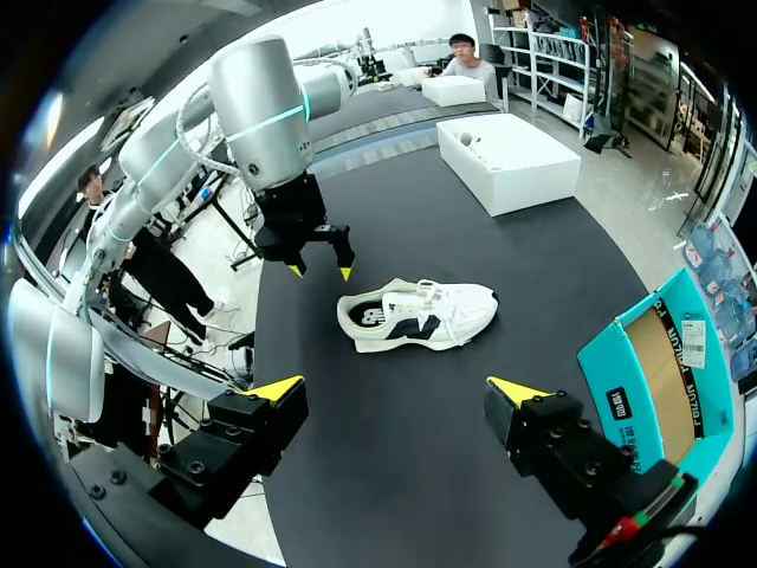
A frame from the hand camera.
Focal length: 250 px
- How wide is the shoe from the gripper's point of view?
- Approximately 11.2cm.
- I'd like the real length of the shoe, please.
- Approximately 28.0cm.
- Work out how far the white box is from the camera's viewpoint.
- Approximately 65.3cm.
